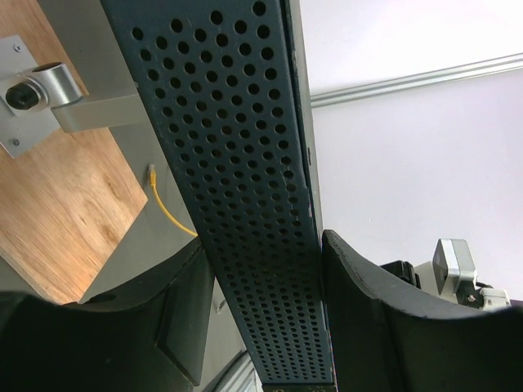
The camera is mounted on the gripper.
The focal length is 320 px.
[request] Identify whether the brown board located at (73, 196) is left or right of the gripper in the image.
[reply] Left
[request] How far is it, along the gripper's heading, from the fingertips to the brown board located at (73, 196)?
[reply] 0.167 metres
